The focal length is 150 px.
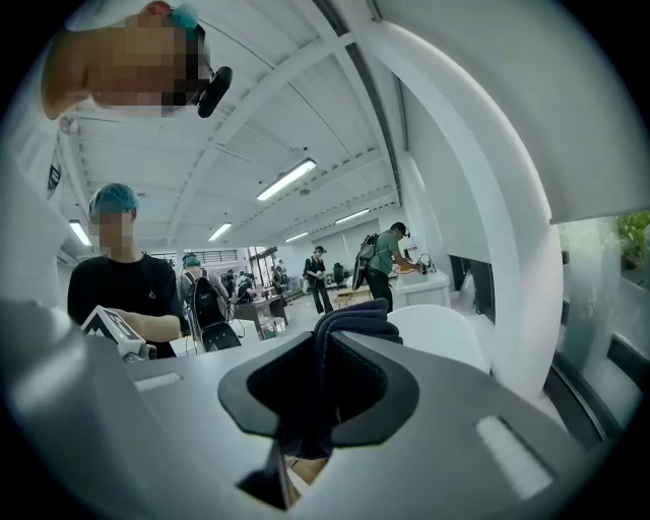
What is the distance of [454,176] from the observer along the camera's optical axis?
886mm

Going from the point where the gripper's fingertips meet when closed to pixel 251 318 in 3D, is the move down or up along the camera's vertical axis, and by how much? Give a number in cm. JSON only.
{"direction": "down", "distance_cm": 111.2}

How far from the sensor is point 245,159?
1.800 m

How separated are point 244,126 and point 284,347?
2.169m

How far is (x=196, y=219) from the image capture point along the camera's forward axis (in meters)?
2.670

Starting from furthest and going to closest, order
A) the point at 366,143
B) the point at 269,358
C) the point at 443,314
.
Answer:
the point at 366,143
the point at 443,314
the point at 269,358

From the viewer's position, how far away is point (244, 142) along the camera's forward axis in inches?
60.06

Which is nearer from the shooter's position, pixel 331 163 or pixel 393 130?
pixel 393 130

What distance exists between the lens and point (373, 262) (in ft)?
5.979

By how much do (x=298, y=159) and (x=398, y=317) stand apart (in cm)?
250.5

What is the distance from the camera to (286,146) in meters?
1.839

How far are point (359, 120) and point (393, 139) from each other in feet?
1.812

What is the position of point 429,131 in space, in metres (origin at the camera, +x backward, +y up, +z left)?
(-0.963, 1.112, -0.913)

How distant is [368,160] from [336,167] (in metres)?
0.585

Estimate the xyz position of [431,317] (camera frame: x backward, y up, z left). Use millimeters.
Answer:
(-1019, -469, -830)

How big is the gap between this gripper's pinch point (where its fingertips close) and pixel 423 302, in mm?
1585

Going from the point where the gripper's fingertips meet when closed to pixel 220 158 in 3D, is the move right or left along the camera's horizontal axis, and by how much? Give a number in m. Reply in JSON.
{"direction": "left", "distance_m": 1.393}

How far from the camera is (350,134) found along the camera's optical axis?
1876 mm

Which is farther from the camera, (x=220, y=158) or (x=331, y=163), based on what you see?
(x=331, y=163)

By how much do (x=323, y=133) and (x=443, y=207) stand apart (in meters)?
1.797

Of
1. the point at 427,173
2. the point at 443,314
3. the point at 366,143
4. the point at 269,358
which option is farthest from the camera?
the point at 366,143

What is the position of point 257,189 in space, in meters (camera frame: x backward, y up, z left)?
(-2.558, 1.261, 1.252)

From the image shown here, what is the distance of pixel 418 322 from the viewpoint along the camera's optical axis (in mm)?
1069

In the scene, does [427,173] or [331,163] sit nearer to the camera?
[427,173]

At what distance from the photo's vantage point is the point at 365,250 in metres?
1.897

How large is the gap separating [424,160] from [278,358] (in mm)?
2190

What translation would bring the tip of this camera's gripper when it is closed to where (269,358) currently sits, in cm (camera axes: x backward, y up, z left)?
(4.2, 0.4, 2.0)
